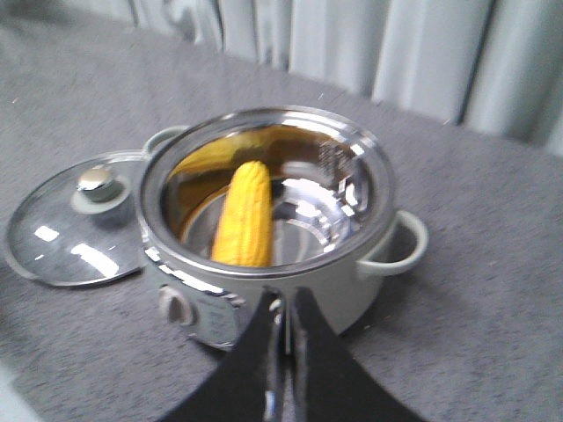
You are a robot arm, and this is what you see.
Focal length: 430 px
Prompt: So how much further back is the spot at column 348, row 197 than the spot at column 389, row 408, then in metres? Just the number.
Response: 0.382

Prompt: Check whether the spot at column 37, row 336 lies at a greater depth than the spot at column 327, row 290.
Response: yes

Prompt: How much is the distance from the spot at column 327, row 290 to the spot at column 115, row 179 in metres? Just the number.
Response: 0.344

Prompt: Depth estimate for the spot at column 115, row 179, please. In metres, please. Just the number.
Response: 0.553

